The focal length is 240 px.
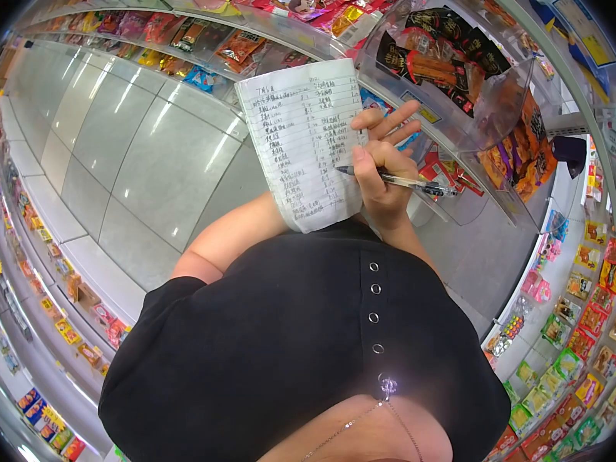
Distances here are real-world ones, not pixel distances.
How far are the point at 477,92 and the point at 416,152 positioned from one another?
1.030 ft

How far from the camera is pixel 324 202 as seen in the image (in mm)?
281

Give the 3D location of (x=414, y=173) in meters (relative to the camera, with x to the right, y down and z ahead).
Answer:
(0.110, -0.060, 0.224)

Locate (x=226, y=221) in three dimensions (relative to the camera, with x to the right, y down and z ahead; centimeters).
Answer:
(-11.0, -1.3, 30.6)

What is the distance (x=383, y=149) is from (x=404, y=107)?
7.5 cm

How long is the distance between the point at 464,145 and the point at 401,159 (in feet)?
0.943

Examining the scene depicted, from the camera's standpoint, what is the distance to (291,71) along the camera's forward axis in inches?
8.01

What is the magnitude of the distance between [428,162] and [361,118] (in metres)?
0.496

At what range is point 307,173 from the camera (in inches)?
10.38

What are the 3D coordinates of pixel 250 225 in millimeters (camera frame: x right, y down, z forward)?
(-73, -7, 299)

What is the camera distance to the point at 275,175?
0.824ft

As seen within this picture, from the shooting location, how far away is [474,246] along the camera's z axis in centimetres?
125.7

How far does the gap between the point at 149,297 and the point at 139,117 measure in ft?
4.970

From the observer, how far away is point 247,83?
0.193 m

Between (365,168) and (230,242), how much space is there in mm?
188

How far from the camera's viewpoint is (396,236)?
289mm

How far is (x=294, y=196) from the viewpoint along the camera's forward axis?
0.267 m

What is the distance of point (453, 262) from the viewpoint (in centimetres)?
129.6
